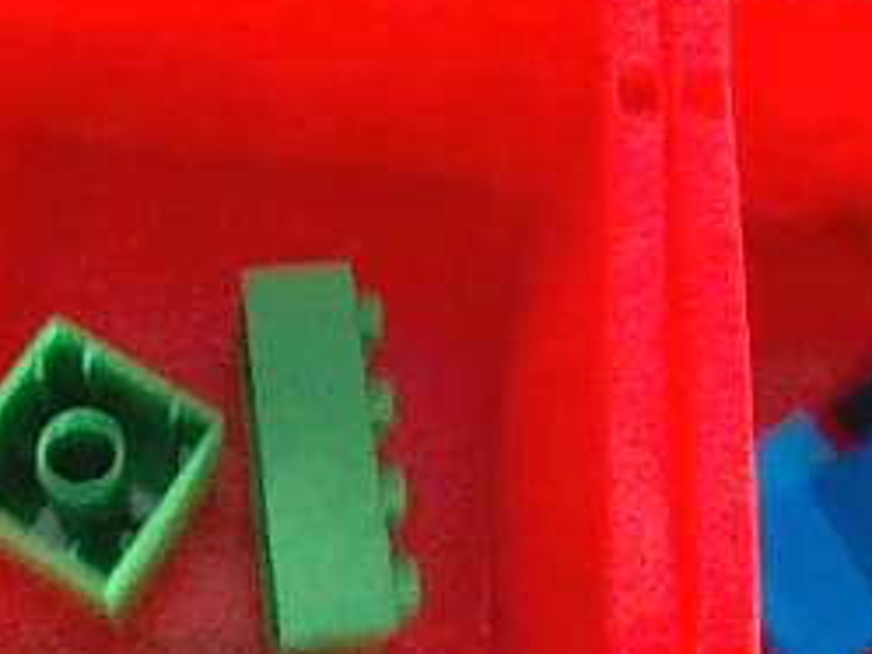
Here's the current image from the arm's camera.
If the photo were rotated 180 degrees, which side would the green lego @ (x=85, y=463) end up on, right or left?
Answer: Right.
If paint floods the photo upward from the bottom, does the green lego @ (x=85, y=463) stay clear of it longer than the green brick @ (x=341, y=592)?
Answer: Yes.
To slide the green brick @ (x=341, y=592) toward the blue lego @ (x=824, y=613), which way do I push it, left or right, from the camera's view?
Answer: Right.
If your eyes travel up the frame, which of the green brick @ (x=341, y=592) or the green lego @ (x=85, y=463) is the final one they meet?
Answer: The green lego.
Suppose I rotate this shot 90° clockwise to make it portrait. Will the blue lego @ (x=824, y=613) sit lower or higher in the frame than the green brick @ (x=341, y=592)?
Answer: Lower.
